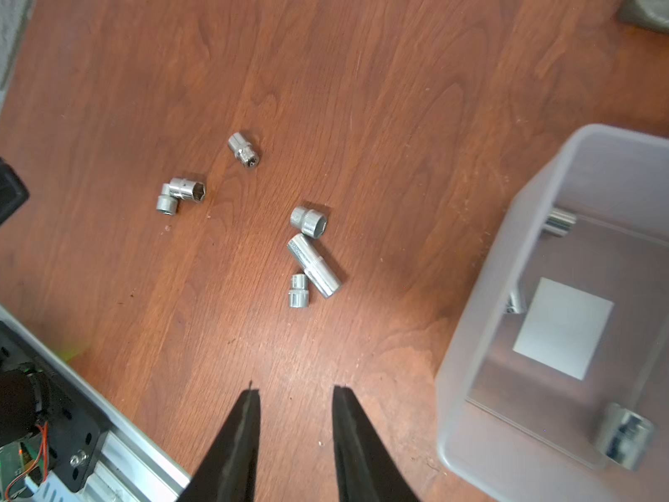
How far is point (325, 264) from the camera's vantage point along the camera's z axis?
20.7 cm

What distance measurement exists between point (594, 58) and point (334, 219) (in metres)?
0.19

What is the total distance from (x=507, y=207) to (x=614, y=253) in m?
0.06

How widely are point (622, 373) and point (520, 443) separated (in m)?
0.07

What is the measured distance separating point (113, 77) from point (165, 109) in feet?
0.30

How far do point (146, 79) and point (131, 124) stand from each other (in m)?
0.05

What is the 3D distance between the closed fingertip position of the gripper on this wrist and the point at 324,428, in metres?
0.13

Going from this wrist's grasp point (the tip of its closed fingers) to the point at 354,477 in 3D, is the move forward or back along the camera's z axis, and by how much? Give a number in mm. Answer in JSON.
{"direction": "back", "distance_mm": 25}

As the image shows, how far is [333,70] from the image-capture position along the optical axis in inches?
8.98

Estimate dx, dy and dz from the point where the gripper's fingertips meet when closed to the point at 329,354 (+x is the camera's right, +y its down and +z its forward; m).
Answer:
(0.006, 0.022, 0.117)

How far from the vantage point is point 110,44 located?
0.934 feet

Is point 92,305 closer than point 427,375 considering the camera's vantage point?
No

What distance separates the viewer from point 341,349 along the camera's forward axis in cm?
21.0

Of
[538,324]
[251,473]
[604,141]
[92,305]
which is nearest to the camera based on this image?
[251,473]

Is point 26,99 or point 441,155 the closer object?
point 441,155

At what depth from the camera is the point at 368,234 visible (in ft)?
0.70

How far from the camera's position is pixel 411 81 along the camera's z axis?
8.37 inches

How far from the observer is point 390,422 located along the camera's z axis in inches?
7.89

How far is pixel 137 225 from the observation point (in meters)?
0.26

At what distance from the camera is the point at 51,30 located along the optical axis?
0.31 meters

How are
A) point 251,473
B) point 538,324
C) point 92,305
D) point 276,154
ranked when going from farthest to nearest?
point 92,305 → point 276,154 → point 538,324 → point 251,473

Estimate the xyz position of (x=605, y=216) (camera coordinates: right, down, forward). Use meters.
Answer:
(0.149, -0.018, 0.179)

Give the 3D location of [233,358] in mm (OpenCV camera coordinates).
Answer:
(-85, 83, 227)

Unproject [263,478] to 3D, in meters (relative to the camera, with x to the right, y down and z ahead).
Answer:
(-0.056, 0.164, 0.215)

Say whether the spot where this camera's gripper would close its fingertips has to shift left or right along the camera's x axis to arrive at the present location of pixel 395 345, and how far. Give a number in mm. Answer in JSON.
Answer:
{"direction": "right", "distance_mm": 52}

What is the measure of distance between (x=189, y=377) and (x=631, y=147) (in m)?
0.30

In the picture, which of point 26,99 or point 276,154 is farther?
point 26,99
